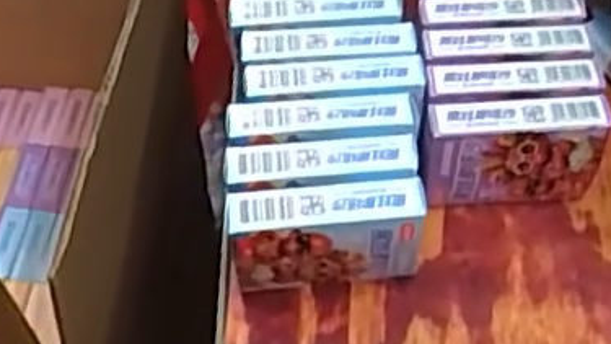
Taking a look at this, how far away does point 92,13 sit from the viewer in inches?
28.05

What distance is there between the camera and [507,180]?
48.6cm

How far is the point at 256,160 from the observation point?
0.450m

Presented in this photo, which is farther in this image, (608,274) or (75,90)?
(75,90)

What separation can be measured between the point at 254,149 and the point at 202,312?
541 millimetres

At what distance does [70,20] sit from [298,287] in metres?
0.344

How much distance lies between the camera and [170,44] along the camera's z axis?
2.963 feet

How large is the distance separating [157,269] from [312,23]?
1.719ft

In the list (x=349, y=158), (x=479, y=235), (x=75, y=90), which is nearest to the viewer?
(x=349, y=158)

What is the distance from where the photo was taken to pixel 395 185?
0.439m

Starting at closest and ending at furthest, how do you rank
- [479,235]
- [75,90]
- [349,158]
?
[349,158], [479,235], [75,90]

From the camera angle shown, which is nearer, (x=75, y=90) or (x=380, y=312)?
(x=380, y=312)

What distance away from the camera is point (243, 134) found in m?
0.458

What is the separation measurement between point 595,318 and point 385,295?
10.9 centimetres

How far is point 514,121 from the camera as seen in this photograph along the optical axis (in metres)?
0.459

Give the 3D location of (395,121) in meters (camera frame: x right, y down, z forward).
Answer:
(0.044, -0.025, 0.460)

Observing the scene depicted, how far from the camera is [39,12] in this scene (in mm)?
717

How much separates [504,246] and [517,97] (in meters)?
0.081

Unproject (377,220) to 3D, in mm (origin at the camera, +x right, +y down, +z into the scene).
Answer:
(33, 23, 431)

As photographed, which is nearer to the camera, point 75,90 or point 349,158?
point 349,158

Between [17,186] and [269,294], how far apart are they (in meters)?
0.390

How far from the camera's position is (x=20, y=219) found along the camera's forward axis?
79.1 centimetres

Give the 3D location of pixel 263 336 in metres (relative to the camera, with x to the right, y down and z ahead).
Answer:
(-0.021, 0.083, 0.471)
